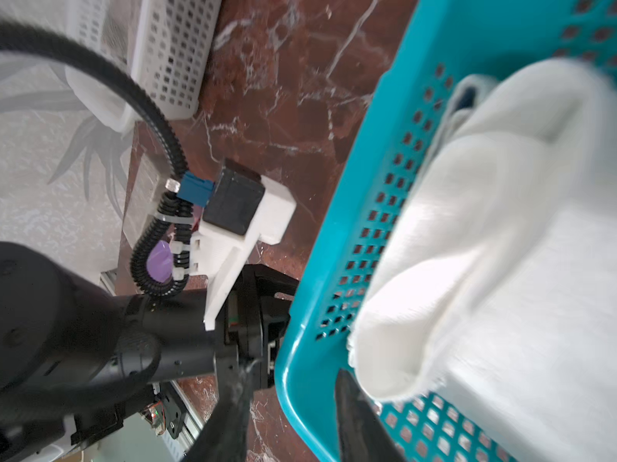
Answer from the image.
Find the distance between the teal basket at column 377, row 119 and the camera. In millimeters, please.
133 mm
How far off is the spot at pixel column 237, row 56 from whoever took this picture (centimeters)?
33 cm
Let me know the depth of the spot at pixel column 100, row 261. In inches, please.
25 in
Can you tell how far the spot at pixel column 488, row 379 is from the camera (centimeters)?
17 cm
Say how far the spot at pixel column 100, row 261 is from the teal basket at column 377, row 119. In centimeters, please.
76 cm
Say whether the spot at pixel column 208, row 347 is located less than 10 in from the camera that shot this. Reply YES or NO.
YES
